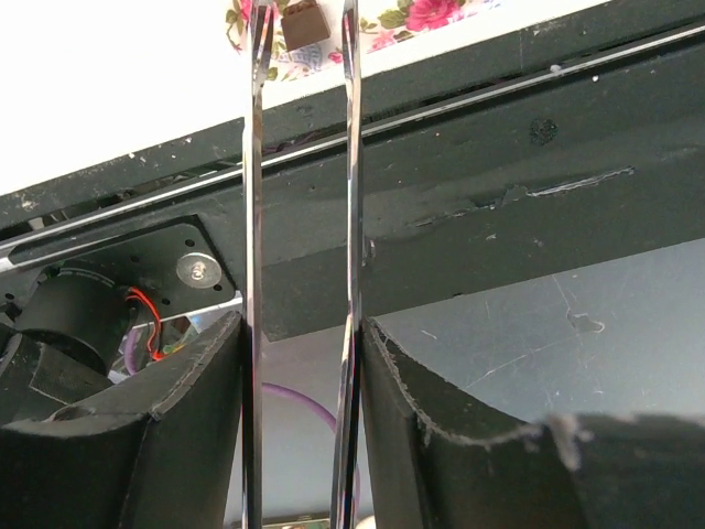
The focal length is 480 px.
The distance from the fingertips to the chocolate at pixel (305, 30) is 0.140m.
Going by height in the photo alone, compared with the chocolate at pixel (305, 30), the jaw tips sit lower.
